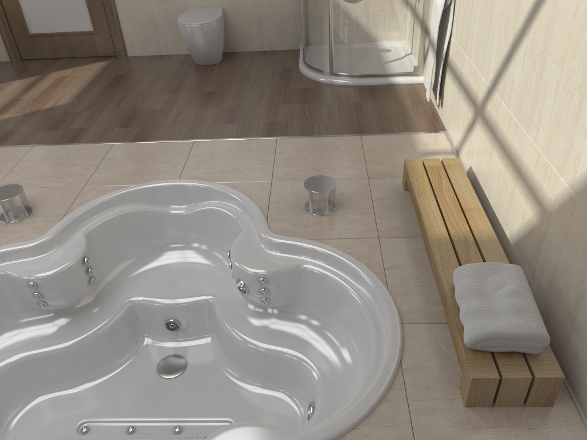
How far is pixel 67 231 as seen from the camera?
2403 millimetres

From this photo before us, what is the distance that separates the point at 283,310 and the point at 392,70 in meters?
2.11

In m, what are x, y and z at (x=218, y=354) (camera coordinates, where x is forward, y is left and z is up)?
(2.53, 0.37, -0.67)

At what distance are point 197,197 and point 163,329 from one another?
0.70m

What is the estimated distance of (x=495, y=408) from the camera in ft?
4.98

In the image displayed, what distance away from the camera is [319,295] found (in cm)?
221

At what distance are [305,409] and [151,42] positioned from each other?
348 cm

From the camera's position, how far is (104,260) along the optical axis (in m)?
2.60

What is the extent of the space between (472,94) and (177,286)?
69.2 inches

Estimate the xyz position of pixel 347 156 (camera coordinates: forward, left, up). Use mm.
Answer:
(2818, -297, 351)

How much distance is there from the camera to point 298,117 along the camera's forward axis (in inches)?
129

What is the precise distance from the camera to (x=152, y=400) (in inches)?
92.3

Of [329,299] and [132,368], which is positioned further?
[132,368]

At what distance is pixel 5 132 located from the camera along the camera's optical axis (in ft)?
10.9

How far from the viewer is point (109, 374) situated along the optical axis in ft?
8.10

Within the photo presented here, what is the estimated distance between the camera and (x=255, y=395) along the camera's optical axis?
7.68 ft

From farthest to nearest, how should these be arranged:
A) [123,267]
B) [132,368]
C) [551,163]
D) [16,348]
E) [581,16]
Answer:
1. [123,267]
2. [132,368]
3. [16,348]
4. [551,163]
5. [581,16]

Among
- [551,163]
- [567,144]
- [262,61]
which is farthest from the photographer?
[262,61]

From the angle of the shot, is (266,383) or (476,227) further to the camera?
(266,383)

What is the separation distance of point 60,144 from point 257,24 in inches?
79.7

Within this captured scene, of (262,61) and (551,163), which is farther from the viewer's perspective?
(262,61)

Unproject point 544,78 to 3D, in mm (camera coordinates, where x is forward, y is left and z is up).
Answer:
(1700, -841, 473)

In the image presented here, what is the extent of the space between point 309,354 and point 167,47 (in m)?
3.28
